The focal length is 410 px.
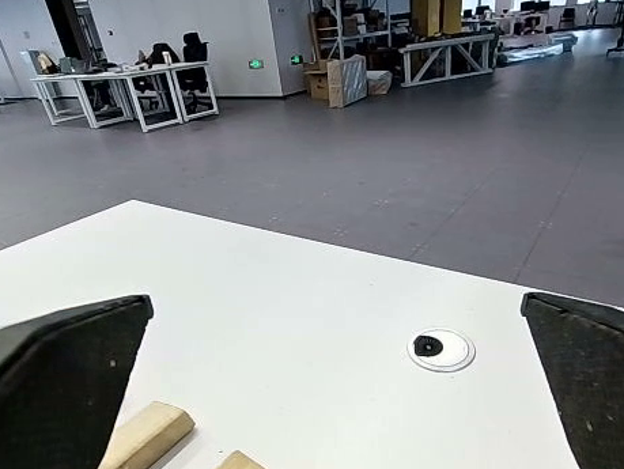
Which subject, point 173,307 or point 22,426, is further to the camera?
point 173,307

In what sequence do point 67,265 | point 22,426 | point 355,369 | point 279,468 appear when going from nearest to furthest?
point 22,426, point 279,468, point 355,369, point 67,265

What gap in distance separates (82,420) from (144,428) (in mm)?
257

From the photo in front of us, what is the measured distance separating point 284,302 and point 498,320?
215 millimetres

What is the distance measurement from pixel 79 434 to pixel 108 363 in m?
0.014

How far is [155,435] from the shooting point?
284 mm

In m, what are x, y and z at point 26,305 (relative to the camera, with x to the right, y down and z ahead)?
(-0.358, 0.090, 0.526)

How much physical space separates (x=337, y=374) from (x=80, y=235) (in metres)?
0.577

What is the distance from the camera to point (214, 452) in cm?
28.4

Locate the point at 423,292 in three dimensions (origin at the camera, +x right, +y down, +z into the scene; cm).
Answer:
(11.8, 6.2, 42.7)

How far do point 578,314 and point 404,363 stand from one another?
280 mm

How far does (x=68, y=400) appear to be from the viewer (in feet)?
0.217

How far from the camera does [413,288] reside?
1.426 ft

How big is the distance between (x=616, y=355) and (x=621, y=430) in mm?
12

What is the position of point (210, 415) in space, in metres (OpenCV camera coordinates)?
(-0.081, 0.143, 0.315)

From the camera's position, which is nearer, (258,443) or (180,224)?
(258,443)

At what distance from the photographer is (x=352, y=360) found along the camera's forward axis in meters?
0.348

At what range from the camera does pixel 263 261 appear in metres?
0.539

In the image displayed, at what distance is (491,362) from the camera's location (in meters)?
0.325

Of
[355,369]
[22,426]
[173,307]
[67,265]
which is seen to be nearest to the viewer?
[22,426]

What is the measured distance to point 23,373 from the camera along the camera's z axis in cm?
5.7

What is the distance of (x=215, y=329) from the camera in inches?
16.46

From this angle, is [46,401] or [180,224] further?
[180,224]
